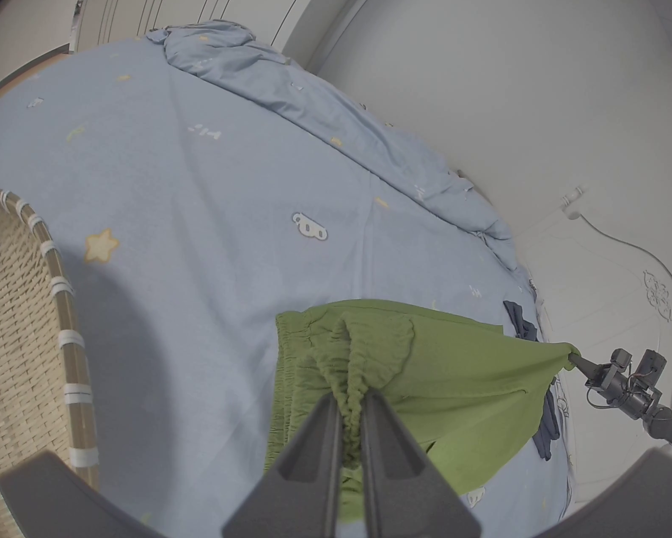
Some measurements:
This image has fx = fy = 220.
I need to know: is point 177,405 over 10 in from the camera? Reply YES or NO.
NO
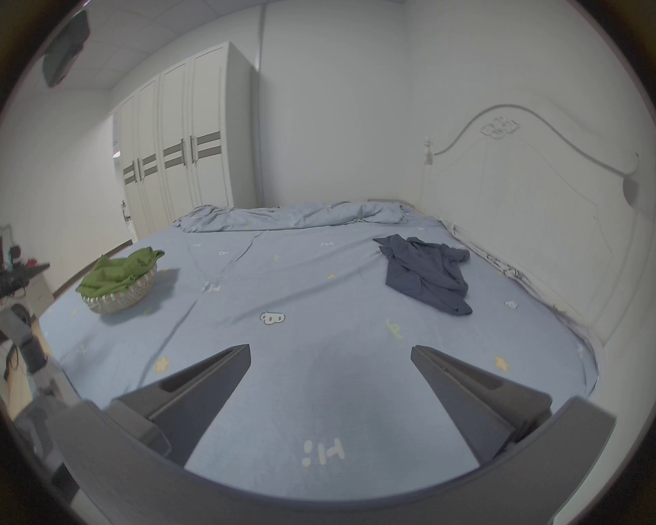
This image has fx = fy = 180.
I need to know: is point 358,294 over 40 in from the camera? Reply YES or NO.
NO
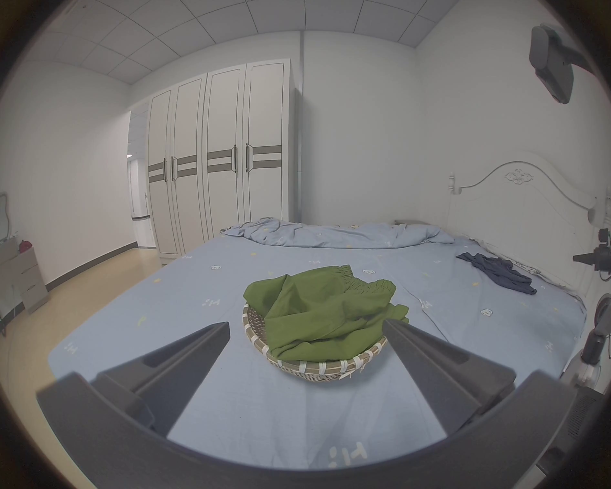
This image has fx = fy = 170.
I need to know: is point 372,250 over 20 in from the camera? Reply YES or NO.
YES
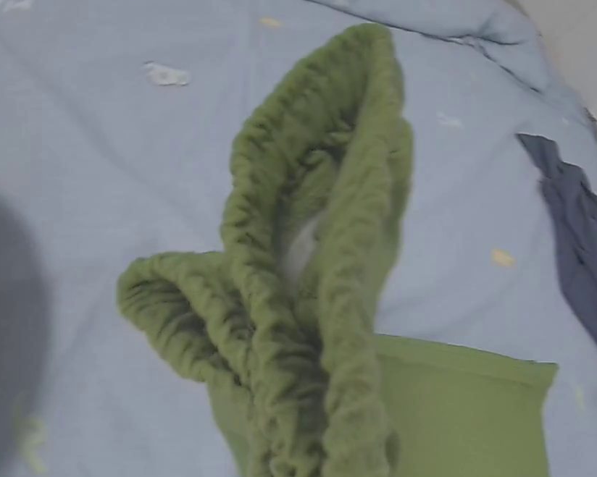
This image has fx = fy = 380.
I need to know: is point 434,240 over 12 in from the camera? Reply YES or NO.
YES
